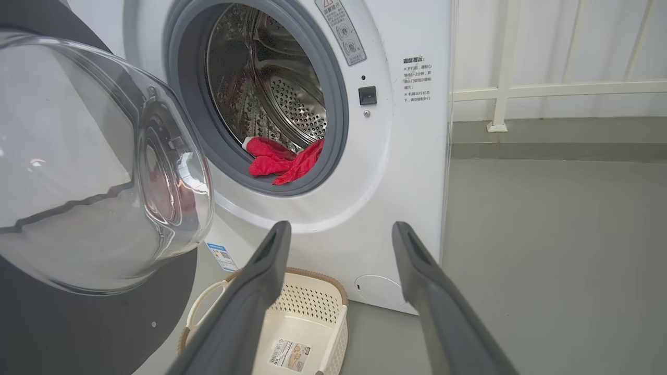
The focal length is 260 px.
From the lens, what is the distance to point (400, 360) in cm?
44.3

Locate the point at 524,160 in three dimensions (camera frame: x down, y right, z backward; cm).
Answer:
(-10.1, 65.8, -86.8)

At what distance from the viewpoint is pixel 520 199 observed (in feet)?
2.392

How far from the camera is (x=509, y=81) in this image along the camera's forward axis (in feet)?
2.633

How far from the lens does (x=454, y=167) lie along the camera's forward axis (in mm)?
925

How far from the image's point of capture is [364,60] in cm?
28.5

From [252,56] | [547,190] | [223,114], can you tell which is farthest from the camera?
[547,190]

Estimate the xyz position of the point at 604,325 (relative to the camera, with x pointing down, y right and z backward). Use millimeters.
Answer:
(239, 473, -419)

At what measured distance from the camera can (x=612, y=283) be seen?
47.9cm

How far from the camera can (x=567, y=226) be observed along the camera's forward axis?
0.621m

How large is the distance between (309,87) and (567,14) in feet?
2.609

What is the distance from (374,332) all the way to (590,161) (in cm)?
90.5

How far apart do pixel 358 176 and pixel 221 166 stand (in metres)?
0.269

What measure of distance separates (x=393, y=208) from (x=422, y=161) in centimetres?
8.4

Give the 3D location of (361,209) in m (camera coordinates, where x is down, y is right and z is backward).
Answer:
(0.030, 0.041, -0.383)

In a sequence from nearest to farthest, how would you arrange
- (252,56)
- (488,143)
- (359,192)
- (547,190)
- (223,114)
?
1. (359,192)
2. (223,114)
3. (252,56)
4. (547,190)
5. (488,143)

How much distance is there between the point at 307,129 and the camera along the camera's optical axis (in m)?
0.709

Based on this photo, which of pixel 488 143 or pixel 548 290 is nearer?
pixel 548 290

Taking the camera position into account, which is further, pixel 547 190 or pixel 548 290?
pixel 547 190

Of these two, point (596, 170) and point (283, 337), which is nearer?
point (283, 337)

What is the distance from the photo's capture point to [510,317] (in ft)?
1.528

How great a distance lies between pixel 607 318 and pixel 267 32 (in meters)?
0.883

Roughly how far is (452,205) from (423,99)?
22.44 inches
